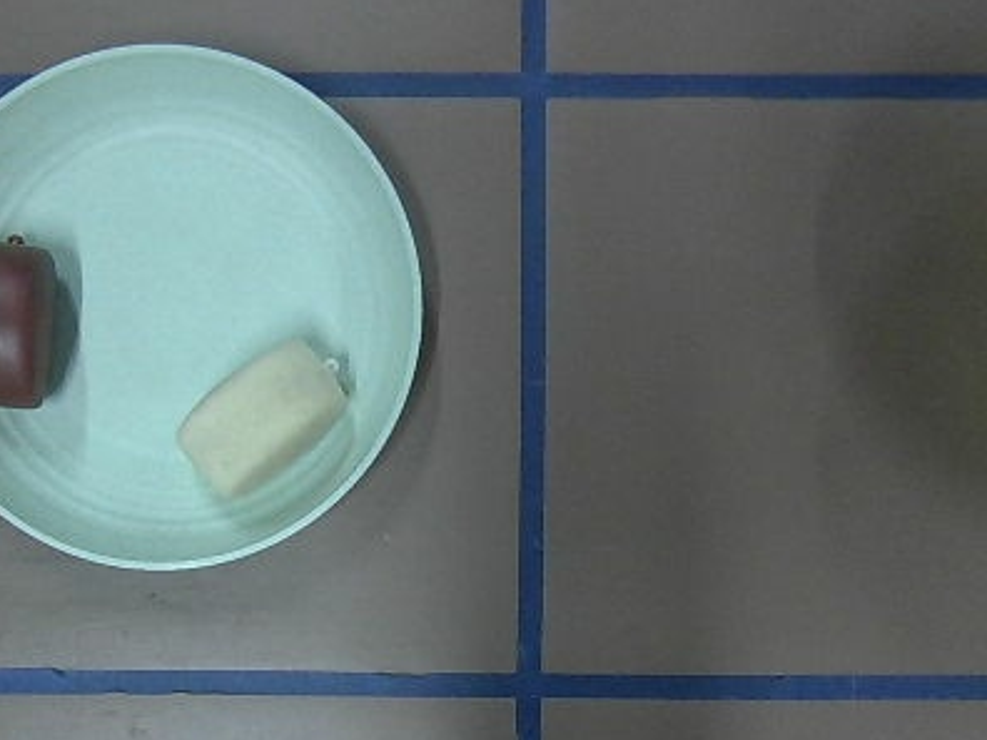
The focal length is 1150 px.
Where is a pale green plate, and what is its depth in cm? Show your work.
Location: (218, 218)
Opposite edges: (160, 46), (160, 569)
Apparent size = 569 − 46 = 523 px
True size ≈ 19.8 cm
Distance = focal length × true size ÷ apparent size = 1150 × 19.8 ÷ 523 = 43.5 cm
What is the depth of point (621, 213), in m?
0.458
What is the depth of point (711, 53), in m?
0.455
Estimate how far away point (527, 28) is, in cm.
45.6
